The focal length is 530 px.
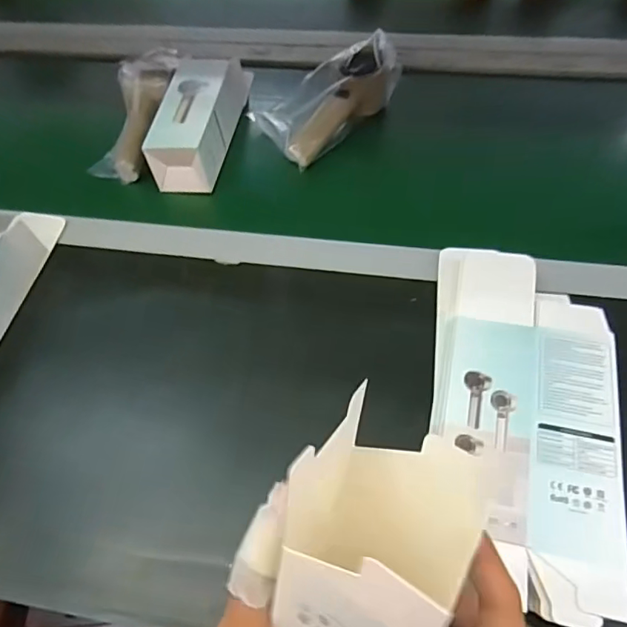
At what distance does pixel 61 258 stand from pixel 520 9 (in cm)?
75.1

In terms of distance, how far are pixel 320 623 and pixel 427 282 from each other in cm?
33.2

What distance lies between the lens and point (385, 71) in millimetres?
589

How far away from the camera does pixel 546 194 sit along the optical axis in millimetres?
828

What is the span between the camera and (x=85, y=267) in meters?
0.513

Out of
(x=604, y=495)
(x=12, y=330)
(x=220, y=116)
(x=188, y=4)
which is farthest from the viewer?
(x=188, y=4)

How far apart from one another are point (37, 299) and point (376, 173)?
0.460 meters

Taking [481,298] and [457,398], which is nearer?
[457,398]

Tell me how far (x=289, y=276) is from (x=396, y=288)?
3.89 inches

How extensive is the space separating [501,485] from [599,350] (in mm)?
133

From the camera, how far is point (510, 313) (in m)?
0.418

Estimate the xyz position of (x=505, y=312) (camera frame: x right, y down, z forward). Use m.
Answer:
(0.152, -0.001, 0.420)

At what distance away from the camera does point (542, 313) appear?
41.9 cm

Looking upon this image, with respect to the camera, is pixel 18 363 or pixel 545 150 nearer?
pixel 18 363

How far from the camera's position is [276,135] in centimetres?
58.9

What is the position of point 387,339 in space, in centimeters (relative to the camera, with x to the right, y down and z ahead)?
(6.3, 2.2, 45.1)

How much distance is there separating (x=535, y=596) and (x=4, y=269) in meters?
0.484

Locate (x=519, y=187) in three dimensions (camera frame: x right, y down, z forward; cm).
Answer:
(32.6, -19.8, 83.6)

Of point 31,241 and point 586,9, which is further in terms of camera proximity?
point 586,9

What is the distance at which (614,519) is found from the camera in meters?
0.331

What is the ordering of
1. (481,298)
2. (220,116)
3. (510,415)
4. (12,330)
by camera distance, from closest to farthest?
(510,415)
(481,298)
(12,330)
(220,116)

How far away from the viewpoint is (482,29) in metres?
0.823

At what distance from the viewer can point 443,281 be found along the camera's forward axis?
1.525 feet
